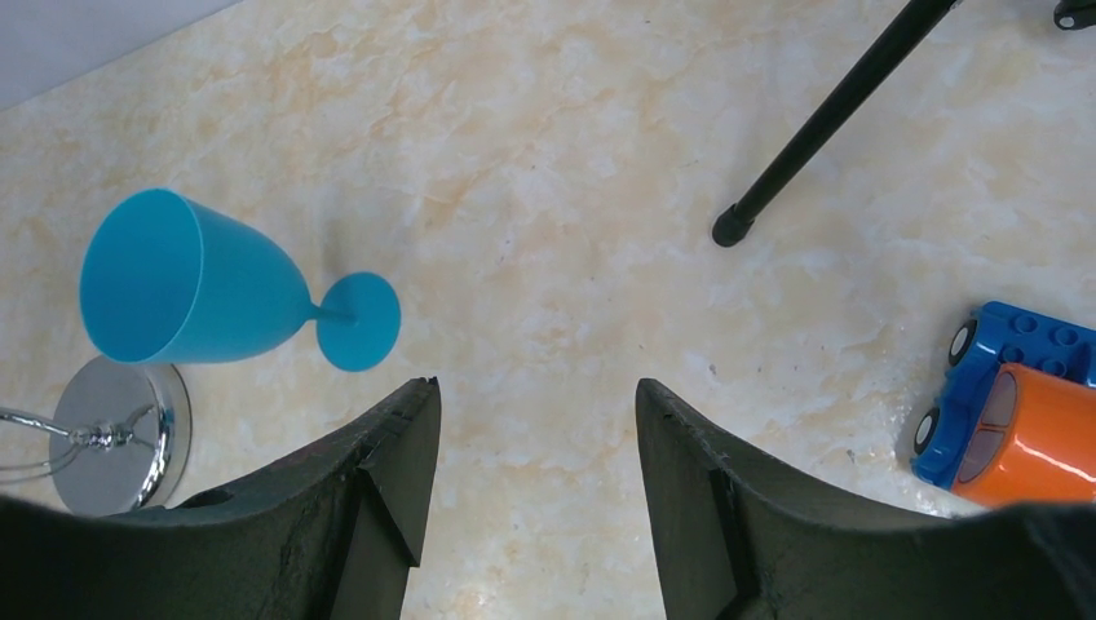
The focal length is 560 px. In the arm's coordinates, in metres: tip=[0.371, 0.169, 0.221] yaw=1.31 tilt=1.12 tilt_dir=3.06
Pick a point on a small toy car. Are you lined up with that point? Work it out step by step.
Small toy car: at (1006, 432)
Spot straight below the gripper: (659, 417)
Gap right in the picture ≈ 0.148 m
Gap up in the picture ≈ -0.011 m
Picture right, in the arm's axes = (cos(yaw), sin(yaw)) = (cos(1.31), sin(1.31)) = (0.258, 0.966)
Picture up, in the arm's axes = (-sin(yaw), cos(yaw)) = (-0.966, 0.258)
Move = gap right * picture right + gap up * picture up = 0.148 * (0.258, 0.966) + (-0.011) * (-0.966, 0.258) = (0.049, 0.140) m
Goal = tip + move = (0.371, 0.169) + (0.049, 0.140) = (0.420, 0.309) m
Distance to move = sqrt(0.049^2 + 0.140^2) = 0.148 m
Lined up (within 0.02 m)? 0.148 >= 0.02, so no
